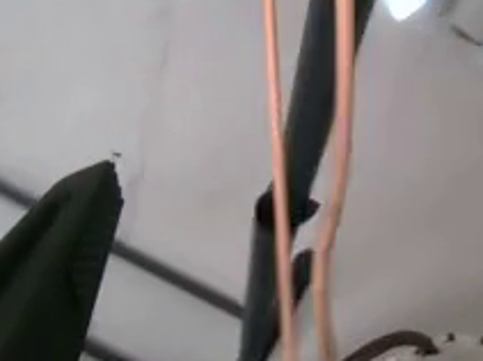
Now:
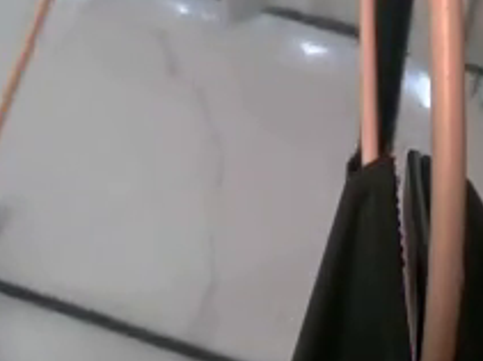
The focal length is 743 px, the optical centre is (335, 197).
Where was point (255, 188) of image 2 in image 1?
[197, 77]
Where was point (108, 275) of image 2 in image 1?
[29, 147]
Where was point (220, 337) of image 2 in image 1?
[138, 231]
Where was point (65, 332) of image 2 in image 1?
out of view
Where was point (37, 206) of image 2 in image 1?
out of view
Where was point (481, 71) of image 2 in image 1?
out of view
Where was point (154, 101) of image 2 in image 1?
out of view
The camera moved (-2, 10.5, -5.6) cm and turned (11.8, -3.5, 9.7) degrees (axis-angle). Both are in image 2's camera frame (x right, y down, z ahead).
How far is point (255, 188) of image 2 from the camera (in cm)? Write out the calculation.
In image 1: (197, 77)
Lens distortion: small
Corrected for the turn = (197, 77) rotated by (-11.8, 3.5, -9.7) degrees = (239, 251)
Disparity in y = 251 - 188 = 63 px
Pixels from centre = 251 - 197 = 54 px
Depth = (focal length × move down - pixels from centre × move ahead) / disparity = (743 × 10.5 - 54 × (-5.6)) / 63 = (7801.5 - (-302.4)) / 63 = 8103.9 / 63 = 128.6 cm
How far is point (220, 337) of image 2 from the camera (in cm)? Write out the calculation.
In image 1: (138, 231)
Lens distortion: small
Corrected for the turn = (138, 231) rotated by (-11.8, 3.5, -9.7) degrees = (202, 416)
Disparity in y = 416 - 337 = 79 px
Pixels from centre = 416 - 197 = 219 px
Depth = (focal length × move down - pixels from centre × move ahead) / disparity = (743 × 10.5 - 219 × (-5.6)) / 79 = (7801.5 - (-1226.4)) / 79 = 9027.9 / 79 = 114.3 cm
